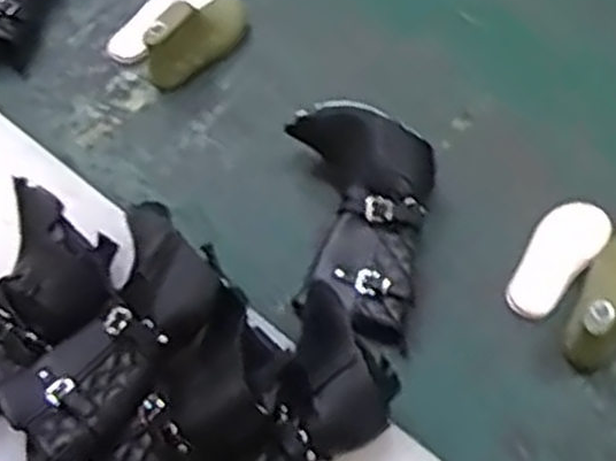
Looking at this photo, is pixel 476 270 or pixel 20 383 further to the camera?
pixel 476 270

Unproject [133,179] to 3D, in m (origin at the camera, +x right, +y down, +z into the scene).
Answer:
(-0.168, -0.049, 0.858)

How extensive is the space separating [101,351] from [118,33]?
41.8cm

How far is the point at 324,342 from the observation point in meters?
0.663

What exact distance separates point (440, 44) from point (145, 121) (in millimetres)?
323

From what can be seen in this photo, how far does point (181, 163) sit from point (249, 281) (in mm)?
161

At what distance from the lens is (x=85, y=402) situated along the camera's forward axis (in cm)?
63.0

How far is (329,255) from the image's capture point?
775mm

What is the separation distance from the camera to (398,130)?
0.781 meters

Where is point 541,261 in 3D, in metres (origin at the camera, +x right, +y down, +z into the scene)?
(0.207, 0.027, 0.795)

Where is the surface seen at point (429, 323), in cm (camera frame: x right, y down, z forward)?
(11.1, 8.5, 82.0)

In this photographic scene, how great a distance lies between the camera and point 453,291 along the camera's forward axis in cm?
82.8

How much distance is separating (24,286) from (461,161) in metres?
0.425

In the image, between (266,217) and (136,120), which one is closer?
(266,217)

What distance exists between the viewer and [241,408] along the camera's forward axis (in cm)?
59.9

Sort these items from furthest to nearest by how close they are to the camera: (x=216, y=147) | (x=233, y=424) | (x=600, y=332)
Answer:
1. (x=216, y=147)
2. (x=600, y=332)
3. (x=233, y=424)

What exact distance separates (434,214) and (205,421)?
344mm

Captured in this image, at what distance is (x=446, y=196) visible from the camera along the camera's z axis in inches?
33.76

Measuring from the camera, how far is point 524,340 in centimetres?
78.4

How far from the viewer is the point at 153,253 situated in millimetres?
676

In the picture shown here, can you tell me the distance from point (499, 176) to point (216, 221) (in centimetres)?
27.5

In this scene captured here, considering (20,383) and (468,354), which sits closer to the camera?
(20,383)

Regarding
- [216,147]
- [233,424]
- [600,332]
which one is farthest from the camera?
[216,147]
